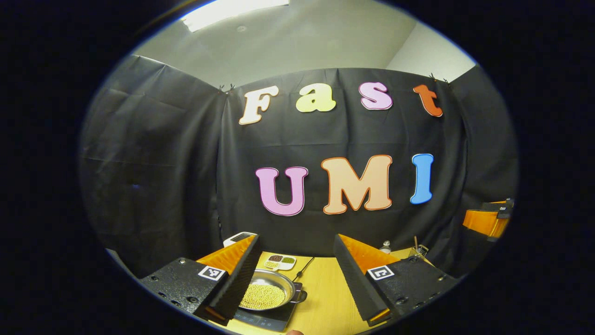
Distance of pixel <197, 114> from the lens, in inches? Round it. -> Depth: 29 in.
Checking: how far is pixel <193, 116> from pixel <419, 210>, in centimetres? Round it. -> I'd say 144 cm.
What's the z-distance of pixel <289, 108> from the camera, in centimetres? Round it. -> Close to 76 cm.
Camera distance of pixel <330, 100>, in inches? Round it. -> Close to 27 in.
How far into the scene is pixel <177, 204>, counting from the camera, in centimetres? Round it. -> 61 cm, roughly.
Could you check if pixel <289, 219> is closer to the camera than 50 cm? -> Nope
